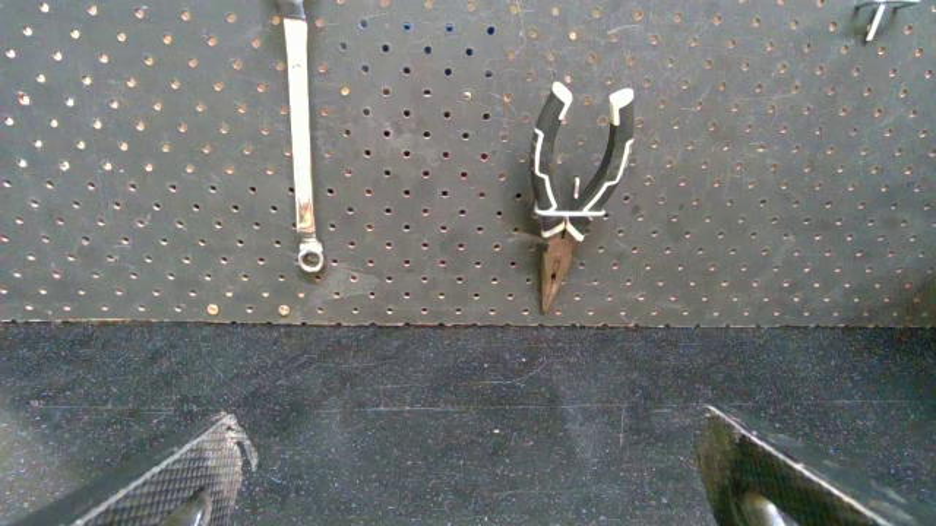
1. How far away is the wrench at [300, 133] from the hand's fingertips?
250 millimeters
